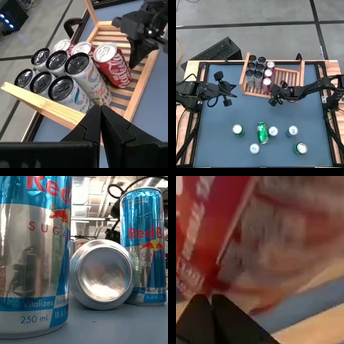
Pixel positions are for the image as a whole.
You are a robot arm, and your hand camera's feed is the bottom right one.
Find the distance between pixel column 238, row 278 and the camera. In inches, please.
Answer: 4.1 in
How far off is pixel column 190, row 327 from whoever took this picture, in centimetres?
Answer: 7.6 cm
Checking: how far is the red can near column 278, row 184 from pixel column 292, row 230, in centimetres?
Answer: 1.5 cm
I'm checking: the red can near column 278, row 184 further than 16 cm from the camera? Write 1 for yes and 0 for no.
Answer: 0
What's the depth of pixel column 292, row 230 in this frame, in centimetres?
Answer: 7.9 cm
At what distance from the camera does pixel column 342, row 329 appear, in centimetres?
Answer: 15.6 cm
